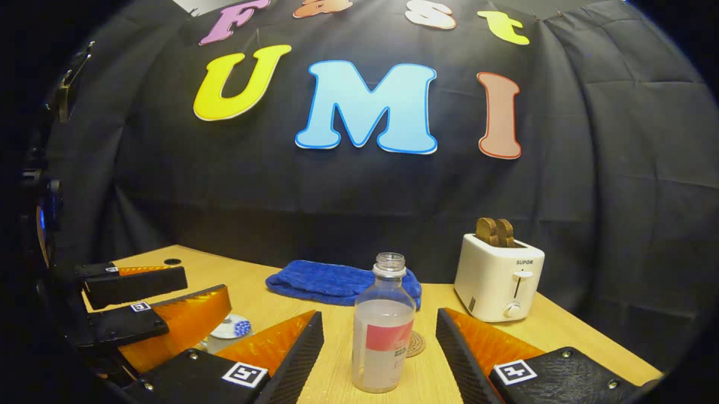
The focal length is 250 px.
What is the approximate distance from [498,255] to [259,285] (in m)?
0.489

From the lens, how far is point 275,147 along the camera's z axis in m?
0.577

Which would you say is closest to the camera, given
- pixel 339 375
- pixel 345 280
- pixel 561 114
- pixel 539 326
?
pixel 339 375

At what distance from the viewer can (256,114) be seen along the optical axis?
578 mm

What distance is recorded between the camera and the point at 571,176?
1.737ft

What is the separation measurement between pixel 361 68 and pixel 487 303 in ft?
2.338

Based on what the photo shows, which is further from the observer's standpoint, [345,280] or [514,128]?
[514,128]

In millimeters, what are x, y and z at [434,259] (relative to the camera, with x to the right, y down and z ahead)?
(188, 165, 562)

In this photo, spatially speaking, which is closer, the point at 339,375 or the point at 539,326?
the point at 339,375

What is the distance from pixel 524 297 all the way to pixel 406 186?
1.256ft

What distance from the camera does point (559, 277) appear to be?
1.713ft

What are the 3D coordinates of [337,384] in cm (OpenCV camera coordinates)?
(-3.2, 24.0, 20.1)

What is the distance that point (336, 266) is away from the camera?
21.91 inches

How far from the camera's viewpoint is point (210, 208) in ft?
1.971

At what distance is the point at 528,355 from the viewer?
6.5 cm

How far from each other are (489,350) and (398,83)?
26.29 inches

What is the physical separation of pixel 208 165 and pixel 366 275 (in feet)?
1.841

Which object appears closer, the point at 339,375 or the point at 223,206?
the point at 339,375

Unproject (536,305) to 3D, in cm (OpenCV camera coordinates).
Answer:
(38.9, 25.9, 37.4)

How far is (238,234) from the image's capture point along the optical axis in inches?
23.67

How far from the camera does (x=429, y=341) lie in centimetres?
29.8

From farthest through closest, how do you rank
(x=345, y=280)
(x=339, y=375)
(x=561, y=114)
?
(x=561, y=114)
(x=345, y=280)
(x=339, y=375)

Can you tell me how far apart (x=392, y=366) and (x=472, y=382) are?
0.157 m
